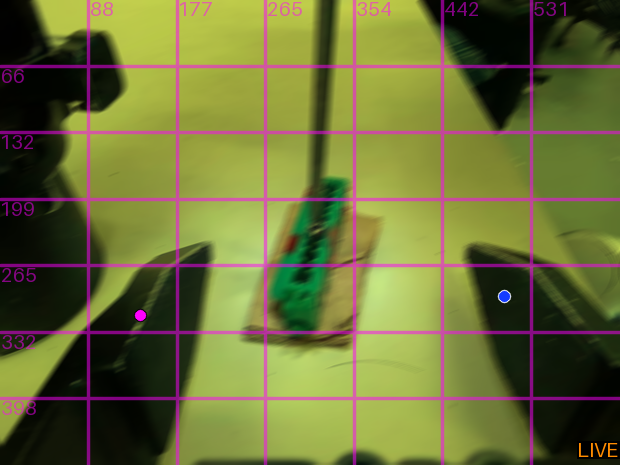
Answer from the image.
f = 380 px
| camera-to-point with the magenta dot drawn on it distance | 2.6 inches |
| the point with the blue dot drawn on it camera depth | 3.2 inches |
